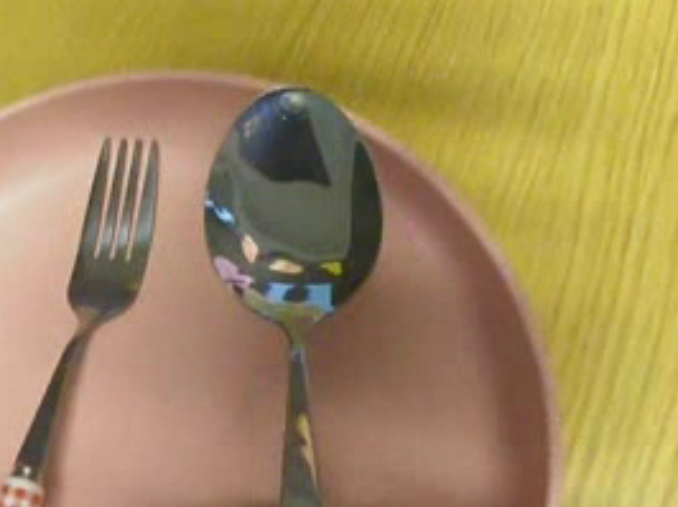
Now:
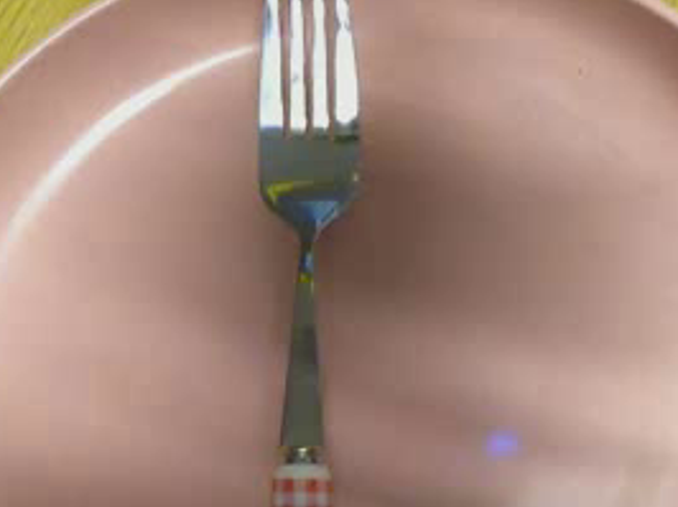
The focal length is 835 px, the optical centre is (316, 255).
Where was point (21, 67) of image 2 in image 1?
out of view
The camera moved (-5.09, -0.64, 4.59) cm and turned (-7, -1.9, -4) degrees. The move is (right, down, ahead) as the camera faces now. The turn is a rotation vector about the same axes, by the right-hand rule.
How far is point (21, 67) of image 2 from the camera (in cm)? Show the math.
In image 1: out of view, so can't triangulate
Depth by eye ≈ 16.2 cm
